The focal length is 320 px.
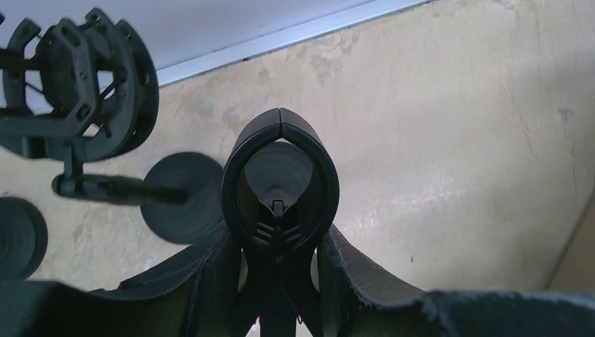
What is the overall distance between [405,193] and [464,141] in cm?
9.1

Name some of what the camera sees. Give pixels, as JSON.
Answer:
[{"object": "empty cage-like holder", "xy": [75, 79]}, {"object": "empty black mic clip", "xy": [280, 149]}]

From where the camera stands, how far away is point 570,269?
0.316m

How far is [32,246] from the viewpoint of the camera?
373mm

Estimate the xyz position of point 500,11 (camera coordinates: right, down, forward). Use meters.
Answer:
(0.244, -0.189, 0.379)

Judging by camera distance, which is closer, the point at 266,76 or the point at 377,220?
the point at 377,220

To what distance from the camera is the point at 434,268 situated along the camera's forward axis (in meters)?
0.351

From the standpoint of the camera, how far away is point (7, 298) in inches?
1.27

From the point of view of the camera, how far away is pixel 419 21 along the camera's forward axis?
0.385 metres

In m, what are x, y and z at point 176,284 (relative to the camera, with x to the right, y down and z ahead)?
(-0.027, 0.026, 0.069)

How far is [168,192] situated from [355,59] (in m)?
0.262

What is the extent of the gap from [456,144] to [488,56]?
11.3 centimetres

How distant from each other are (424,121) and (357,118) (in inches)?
3.04

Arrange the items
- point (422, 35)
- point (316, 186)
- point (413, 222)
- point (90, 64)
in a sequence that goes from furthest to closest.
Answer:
1. point (422, 35)
2. point (413, 222)
3. point (90, 64)
4. point (316, 186)

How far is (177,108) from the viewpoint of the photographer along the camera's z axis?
15.52 inches

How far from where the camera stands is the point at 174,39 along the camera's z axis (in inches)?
14.32

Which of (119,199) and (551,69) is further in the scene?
(551,69)

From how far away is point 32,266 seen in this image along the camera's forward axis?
14.82 inches
